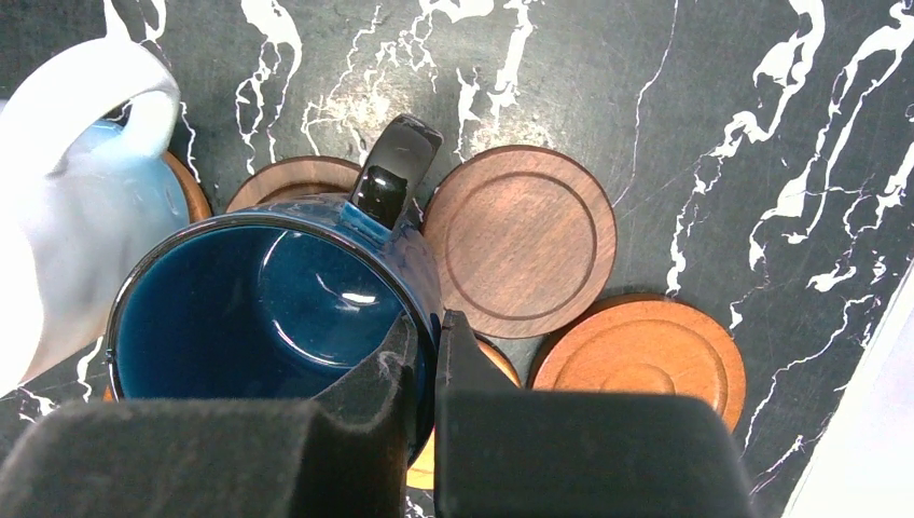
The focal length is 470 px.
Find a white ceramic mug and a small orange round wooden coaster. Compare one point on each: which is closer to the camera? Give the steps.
White ceramic mug: at (93, 205), depth ≈ 13.9 cm
Small orange round wooden coaster: at (649, 345), depth ≈ 22.7 cm
Comparison: 13.9 < 22.7
Answer: white ceramic mug
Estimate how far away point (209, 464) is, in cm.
3.1
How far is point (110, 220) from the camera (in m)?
0.145
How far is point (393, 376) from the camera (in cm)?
8.9
